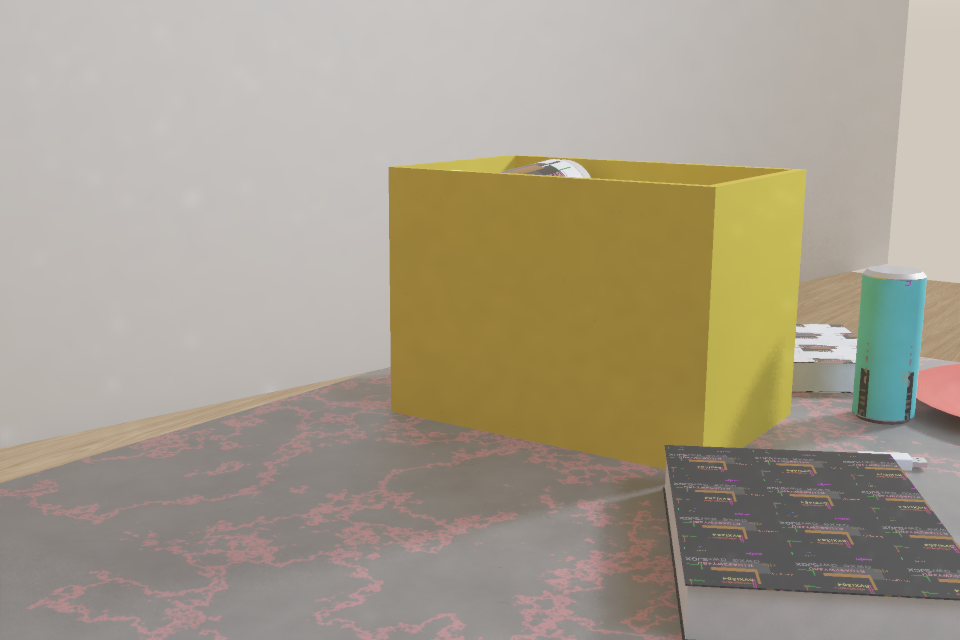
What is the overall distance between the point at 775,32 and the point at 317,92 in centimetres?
232.0

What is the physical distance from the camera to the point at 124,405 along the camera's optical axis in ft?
9.927

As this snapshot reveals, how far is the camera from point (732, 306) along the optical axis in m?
0.873

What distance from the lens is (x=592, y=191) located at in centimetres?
87.4

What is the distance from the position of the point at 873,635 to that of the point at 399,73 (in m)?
3.044

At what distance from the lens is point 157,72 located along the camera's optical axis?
2940mm

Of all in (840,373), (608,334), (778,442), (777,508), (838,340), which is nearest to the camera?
(777,508)

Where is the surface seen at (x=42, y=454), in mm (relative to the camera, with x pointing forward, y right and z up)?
(2777, -1070, -329)

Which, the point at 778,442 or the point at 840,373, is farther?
the point at 840,373

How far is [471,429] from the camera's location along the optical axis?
97.6cm

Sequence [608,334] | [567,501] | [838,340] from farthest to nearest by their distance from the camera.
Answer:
[838,340], [608,334], [567,501]

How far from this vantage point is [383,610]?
0.645 m

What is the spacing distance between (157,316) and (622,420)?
2.369 m

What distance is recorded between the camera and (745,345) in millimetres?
908

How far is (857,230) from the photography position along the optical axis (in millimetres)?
5464

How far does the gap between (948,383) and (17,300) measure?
2326 mm

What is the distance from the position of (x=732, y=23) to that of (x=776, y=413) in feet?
12.617

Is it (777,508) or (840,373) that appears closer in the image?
(777,508)

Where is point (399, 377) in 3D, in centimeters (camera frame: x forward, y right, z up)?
(101.4, -7.2, -5.1)

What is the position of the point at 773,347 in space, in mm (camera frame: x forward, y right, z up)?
(965, 249, -23)

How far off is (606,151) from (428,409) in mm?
3272

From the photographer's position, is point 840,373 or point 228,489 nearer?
point 228,489

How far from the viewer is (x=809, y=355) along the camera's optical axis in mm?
1117
